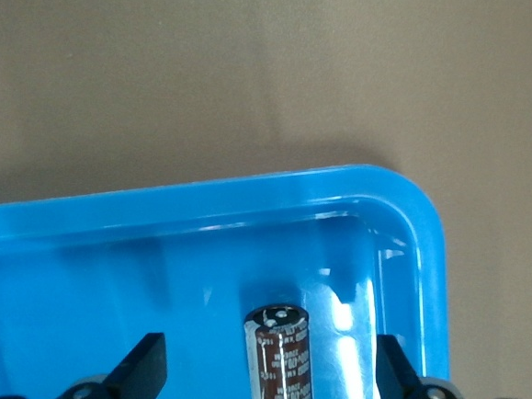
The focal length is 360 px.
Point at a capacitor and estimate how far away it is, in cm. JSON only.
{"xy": [277, 329], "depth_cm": 15.3}
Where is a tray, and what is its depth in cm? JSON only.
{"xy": [99, 270], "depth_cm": 17.3}
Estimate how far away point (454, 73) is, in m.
0.166
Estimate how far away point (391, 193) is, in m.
0.141
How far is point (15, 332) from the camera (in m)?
0.177
